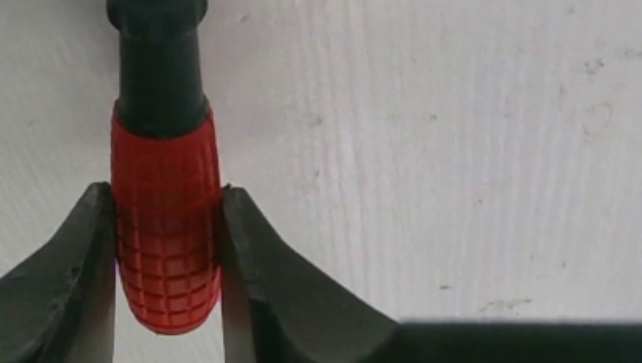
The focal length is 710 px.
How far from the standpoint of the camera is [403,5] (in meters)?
0.166

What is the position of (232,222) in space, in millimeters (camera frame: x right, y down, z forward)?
(-16, 7, 122)

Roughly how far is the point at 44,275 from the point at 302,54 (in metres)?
0.096

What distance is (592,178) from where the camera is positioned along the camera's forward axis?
21.7 cm

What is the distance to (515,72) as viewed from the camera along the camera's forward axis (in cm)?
18.6

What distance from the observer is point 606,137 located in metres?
0.207

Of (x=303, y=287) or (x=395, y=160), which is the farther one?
(x=395, y=160)

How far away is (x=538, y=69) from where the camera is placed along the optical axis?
0.186 meters

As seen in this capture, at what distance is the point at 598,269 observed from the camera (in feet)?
0.810

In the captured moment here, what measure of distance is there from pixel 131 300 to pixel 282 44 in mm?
68

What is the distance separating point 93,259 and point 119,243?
0.137 feet

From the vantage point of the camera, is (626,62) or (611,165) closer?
(626,62)

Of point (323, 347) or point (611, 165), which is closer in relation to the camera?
point (323, 347)

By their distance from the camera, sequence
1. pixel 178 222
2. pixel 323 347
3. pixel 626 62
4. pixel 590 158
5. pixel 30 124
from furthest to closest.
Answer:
pixel 590 158
pixel 626 62
pixel 30 124
pixel 178 222
pixel 323 347

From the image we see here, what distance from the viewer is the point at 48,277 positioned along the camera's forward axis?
0.090 meters

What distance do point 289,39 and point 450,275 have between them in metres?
0.105

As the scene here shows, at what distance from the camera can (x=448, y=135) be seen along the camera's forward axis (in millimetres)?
196

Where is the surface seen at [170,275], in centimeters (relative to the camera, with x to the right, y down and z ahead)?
(-3.1, 1.9, 14.2)

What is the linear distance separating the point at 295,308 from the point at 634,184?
0.164 m

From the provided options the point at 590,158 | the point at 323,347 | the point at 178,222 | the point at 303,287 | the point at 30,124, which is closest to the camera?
the point at 323,347

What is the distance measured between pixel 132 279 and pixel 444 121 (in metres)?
0.092

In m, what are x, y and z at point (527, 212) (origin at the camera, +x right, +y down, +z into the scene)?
(0.058, 0.008, 0.222)

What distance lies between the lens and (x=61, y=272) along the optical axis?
9.2 cm
